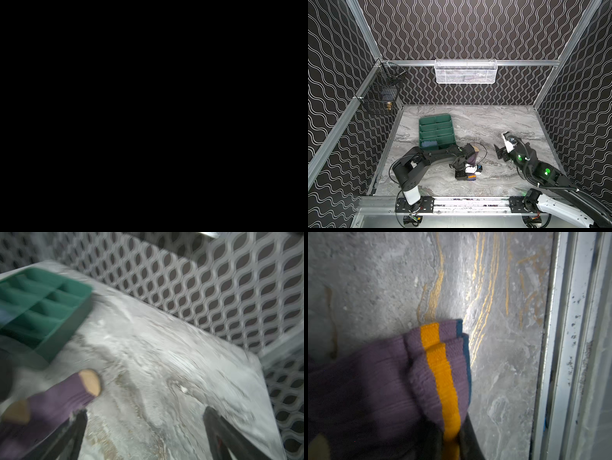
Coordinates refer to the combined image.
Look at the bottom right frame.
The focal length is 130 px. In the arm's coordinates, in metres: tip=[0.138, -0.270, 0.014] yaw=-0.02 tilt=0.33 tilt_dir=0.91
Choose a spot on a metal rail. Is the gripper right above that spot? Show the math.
Metal rail: pixel (572, 353)
Where the gripper would land: (448, 407)
Offset right in the picture: about 0.123 m
Offset up in the picture: about 0.032 m
Picture right, in the arm's axes = (cos(yaw), sin(yaw)) = (cos(-0.02), sin(-0.02)) = (1.000, -0.020)
Picture up, in the arm's axes = (-sin(yaw), cos(yaw)) = (0.020, 1.000)
Move = offset right * picture right + offset up * picture up = 0.123 * (1.000, -0.020) + 0.032 * (0.020, 1.000) = (0.124, 0.030) m
Goal = tip + move = (0.138, -0.270) + (0.124, 0.030) = (0.262, -0.240) m
Distance to move = sqrt(0.124^2 + 0.030^2) = 0.128 m
Lined up (within 0.02 m)? 0.128 >= 0.02, so no
